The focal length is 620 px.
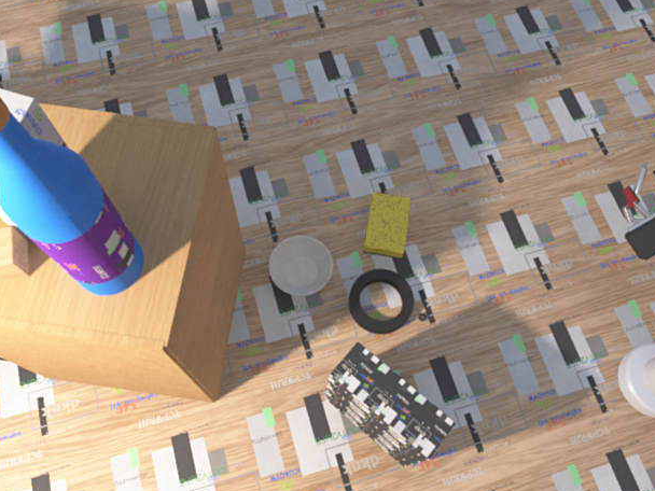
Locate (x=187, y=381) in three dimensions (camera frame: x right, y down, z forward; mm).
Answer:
(-189, 184, 834)

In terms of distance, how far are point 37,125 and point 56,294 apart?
0.671ft

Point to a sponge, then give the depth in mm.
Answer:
(387,225), 1114 mm

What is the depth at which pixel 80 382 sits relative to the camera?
1018 millimetres

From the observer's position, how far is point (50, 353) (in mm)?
772

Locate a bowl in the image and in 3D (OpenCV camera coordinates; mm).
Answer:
(301, 265), at (-47, 36, 1110)

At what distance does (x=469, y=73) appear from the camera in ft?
4.212

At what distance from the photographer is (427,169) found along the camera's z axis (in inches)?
47.11

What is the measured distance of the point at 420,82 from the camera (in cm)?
127.2

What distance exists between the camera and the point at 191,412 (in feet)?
3.320

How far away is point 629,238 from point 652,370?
214 mm

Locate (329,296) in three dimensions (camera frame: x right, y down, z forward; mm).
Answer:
(3, 90, 1095)

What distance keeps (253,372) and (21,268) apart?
478 mm

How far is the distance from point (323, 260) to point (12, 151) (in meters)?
0.707

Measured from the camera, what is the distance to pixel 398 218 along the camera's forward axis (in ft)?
3.676

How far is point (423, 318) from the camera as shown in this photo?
3.564ft
